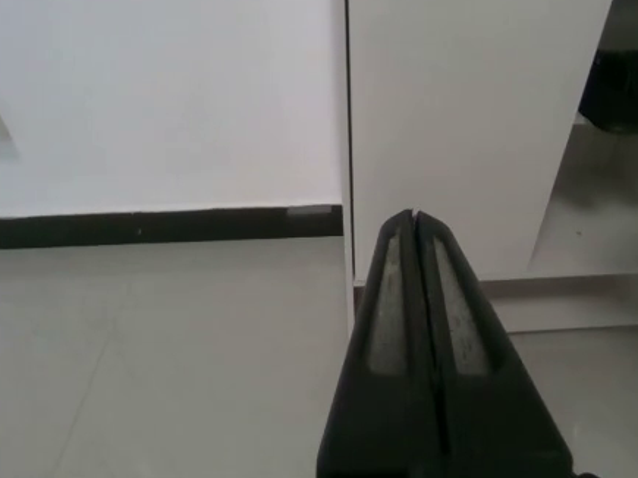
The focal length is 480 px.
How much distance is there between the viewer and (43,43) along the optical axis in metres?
0.75

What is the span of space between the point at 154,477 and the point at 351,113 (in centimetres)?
53.7

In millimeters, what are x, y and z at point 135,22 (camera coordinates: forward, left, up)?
(728, 259, 309)

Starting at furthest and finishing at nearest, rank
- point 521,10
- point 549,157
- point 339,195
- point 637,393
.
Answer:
point 339,195 > point 637,393 > point 549,157 > point 521,10

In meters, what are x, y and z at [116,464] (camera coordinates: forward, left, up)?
(0.677, 0.271, -0.305)

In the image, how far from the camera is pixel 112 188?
908 mm

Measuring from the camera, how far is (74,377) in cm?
77.5

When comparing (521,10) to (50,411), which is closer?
(521,10)

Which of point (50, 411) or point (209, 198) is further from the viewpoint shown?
point (209, 198)

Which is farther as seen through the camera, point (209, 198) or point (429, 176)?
point (209, 198)

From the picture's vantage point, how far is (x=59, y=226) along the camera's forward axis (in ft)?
3.13

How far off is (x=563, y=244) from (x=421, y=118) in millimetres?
365

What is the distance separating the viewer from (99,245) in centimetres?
98.2

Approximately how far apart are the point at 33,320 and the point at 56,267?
12.0 centimetres

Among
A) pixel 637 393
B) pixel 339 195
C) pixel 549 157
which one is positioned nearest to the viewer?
pixel 549 157

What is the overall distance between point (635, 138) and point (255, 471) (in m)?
0.79

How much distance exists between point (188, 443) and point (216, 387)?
8.5cm

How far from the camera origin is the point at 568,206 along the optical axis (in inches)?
30.00

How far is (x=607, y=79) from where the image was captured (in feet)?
2.01

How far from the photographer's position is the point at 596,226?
2.375 feet

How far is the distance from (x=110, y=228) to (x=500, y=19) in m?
0.78

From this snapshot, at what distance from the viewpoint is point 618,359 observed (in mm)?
703

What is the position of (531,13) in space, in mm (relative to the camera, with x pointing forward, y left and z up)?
(432, -199, 211)
